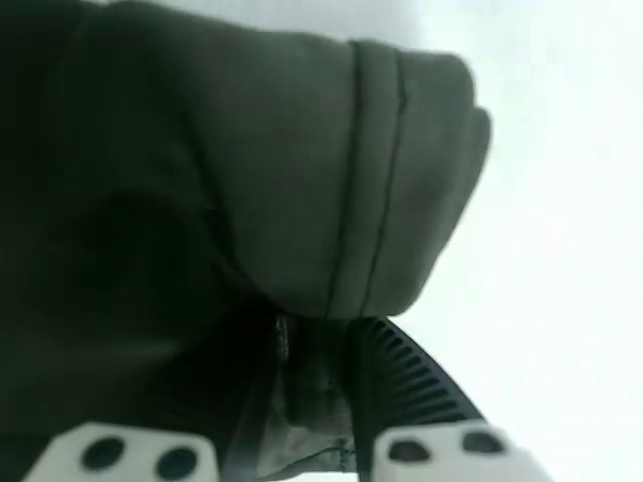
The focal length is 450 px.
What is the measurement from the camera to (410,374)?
0.319 feet

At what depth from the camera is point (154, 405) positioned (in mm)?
84

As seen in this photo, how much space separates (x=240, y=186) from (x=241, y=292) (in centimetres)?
3.4

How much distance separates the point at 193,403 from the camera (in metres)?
0.086

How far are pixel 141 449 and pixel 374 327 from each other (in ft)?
0.194

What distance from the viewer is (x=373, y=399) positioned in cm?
9.0

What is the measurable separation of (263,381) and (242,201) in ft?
0.132

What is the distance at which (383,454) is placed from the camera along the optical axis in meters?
0.072

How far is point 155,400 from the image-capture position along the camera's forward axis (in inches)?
3.36

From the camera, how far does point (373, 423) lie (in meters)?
0.084

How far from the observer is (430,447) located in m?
0.073

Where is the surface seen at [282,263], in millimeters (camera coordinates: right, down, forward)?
(-11, 5, 98)

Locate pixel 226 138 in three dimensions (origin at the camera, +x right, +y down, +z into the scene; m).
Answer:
(-0.019, -0.019, 0.082)

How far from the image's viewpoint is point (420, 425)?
0.272 ft

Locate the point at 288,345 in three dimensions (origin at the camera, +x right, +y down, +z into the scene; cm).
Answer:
(-1.1, 2.7, 11.8)
